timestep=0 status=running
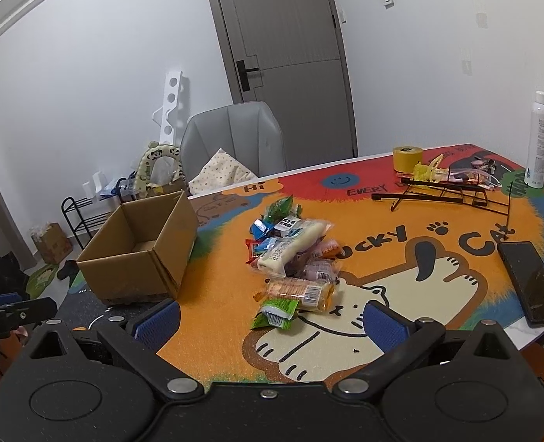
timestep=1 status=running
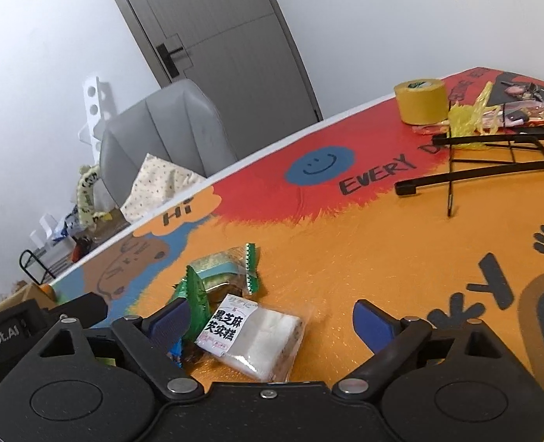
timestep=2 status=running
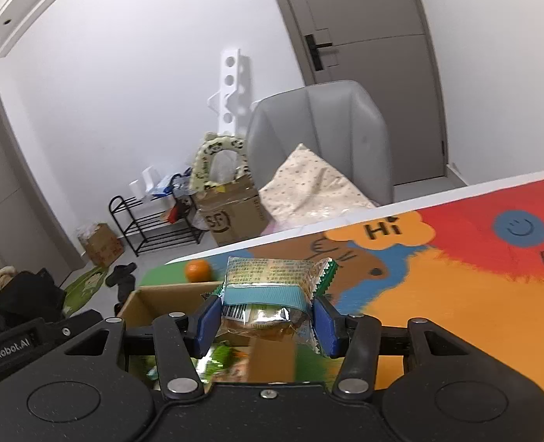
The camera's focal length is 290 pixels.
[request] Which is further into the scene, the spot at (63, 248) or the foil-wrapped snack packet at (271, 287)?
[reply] The spot at (63, 248).
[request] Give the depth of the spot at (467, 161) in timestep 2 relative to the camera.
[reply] That's 142.5cm.
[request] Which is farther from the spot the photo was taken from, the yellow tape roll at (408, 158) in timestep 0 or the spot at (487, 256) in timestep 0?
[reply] Farther: the yellow tape roll at (408, 158) in timestep 0
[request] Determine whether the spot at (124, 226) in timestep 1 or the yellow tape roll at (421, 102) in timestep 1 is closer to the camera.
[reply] Should be the yellow tape roll at (421, 102) in timestep 1.
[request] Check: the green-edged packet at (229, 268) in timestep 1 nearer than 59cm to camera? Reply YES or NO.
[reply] YES
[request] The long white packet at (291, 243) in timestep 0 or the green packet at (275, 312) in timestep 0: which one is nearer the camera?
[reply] The green packet is the nearer one.
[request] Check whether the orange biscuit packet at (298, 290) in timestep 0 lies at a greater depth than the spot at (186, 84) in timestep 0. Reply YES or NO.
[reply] NO
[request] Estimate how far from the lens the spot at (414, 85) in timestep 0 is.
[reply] Roughly 110.7cm from the viewpoint.
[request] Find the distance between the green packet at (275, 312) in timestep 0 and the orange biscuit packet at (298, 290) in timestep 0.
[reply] I'd say 4.5cm.
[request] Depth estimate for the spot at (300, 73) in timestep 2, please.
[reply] 157.6cm.
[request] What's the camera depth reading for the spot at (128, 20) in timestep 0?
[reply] Looks like 154.8cm.
